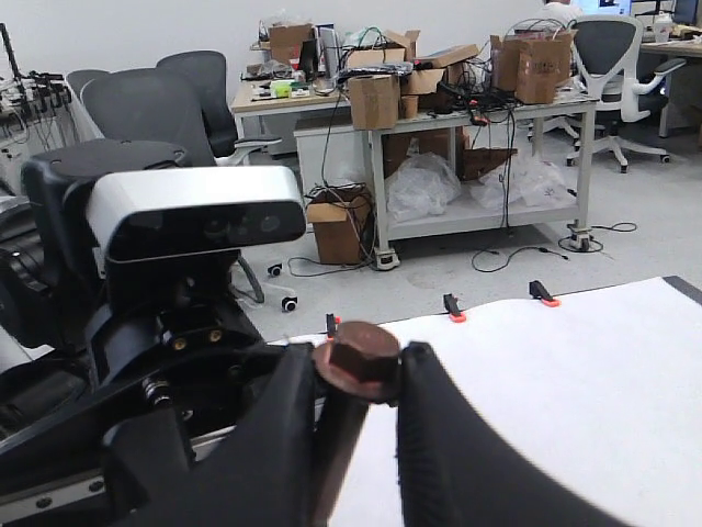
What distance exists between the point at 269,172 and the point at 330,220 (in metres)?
2.19

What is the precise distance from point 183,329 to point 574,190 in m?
2.62

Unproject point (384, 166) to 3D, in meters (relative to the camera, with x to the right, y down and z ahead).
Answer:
(0.133, -0.344, 2.569)

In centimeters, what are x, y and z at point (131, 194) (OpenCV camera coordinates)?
(-7.0, -1.3, 16.7)

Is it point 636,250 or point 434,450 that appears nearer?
point 434,450

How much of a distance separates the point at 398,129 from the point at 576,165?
5.449 ft

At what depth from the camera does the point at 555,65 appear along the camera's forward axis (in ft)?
7.30

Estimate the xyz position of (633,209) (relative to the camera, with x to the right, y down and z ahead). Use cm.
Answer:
(143.4, -14.8, 278.8)

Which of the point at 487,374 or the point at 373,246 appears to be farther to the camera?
the point at 373,246

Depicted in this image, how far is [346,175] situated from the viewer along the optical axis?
2765 mm

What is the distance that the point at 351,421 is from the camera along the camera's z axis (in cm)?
10.3

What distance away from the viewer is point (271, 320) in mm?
2126

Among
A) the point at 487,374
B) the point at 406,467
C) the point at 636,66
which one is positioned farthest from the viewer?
the point at 636,66

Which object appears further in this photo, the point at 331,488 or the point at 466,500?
the point at 331,488

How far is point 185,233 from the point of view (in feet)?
0.58

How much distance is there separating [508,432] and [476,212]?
2.03 meters

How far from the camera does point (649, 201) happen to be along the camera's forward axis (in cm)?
285.8

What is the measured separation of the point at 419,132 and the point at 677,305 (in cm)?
210.7

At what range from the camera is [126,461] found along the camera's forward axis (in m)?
0.15

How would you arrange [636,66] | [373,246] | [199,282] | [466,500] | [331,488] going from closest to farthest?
[466,500]
[331,488]
[199,282]
[373,246]
[636,66]

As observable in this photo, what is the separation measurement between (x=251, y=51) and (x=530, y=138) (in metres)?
2.04

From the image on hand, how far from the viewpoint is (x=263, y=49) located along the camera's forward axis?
146.96 inches

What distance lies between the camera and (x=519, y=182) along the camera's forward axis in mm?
2487
